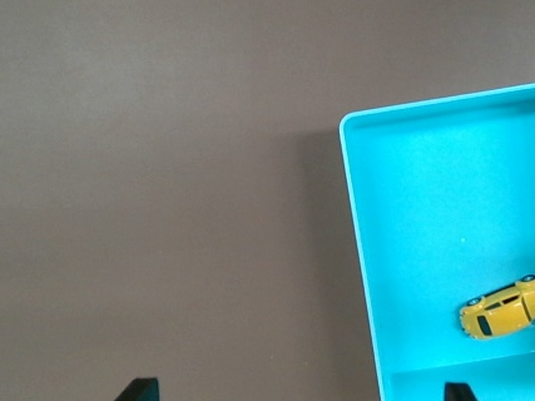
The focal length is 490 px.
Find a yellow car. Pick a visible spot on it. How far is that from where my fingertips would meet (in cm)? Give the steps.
Where the fingertips would meet: pixel (305, 392), depth: about 16.4 cm
Yellow car: pixel (508, 308), depth: about 53.9 cm
Ahead = object depth - fingertip depth = 53.9 - 16.4 = 37.5 cm
Right of the fingertips: about 20.1 cm
Down from the fingertips: about 4.4 cm
Distance = sqrt(ahead^2 + right^2 + down^2) = sqrt(37.5^2 + 20.1^2 + 4.4^2) = 42.8 cm
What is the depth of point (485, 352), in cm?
58.2
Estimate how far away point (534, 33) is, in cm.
52.9
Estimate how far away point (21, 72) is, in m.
0.538
